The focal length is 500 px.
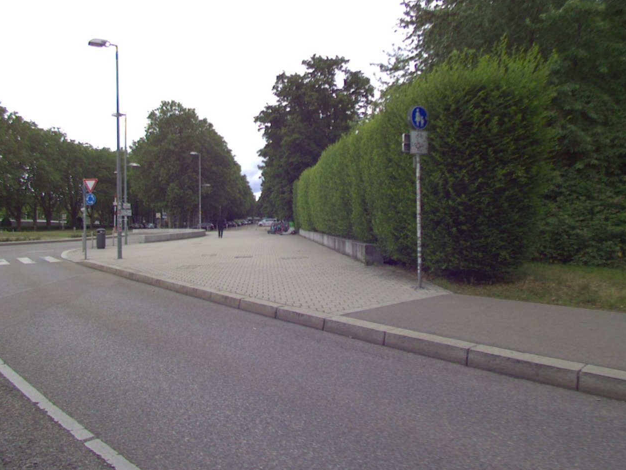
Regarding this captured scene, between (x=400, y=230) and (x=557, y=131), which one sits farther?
(x=400, y=230)

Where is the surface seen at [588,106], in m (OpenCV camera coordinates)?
(7.03, -3.22, 13.66)

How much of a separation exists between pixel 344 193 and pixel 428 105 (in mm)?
7189

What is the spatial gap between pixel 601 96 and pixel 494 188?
7.07 meters

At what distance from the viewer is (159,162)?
246 feet

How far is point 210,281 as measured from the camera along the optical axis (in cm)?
967

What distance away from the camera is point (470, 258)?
9.32 metres

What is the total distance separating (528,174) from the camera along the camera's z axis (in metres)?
9.20

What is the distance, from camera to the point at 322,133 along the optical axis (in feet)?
139

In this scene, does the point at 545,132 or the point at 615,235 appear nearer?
the point at 545,132

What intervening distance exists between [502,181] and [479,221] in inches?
30.3

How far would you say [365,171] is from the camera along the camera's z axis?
45.5 feet

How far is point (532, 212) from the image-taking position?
9.34 metres

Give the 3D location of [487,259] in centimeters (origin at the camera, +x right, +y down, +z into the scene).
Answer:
(309, 41, 944)

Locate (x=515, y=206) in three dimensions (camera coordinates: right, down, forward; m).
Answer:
(3.54, -0.50, 9.31)

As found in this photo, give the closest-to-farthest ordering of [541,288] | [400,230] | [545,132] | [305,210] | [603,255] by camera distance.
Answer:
[541,288] → [545,132] → [400,230] → [603,255] → [305,210]

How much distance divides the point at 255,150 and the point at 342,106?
13.6 metres

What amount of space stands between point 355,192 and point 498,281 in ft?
20.3

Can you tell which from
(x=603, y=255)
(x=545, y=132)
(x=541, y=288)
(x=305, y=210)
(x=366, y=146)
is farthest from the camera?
(x=305, y=210)

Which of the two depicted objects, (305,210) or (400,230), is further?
(305,210)

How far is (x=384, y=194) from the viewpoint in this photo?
12395 millimetres

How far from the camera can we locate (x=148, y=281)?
440 inches

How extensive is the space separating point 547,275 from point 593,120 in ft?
22.9
